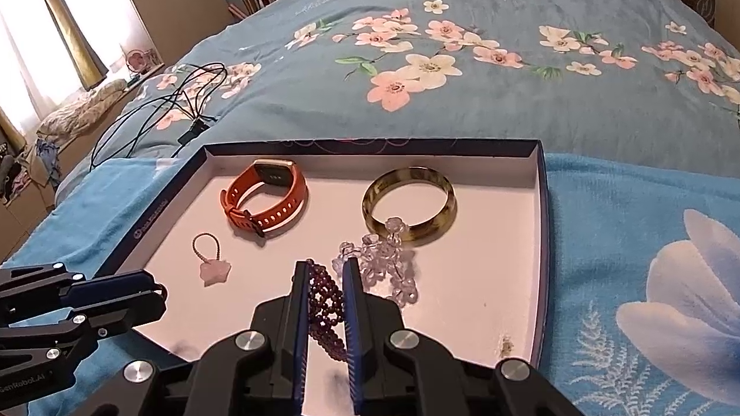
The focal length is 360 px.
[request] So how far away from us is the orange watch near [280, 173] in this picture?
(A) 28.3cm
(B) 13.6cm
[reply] (A)
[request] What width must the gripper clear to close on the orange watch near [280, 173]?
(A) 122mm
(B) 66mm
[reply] (B)
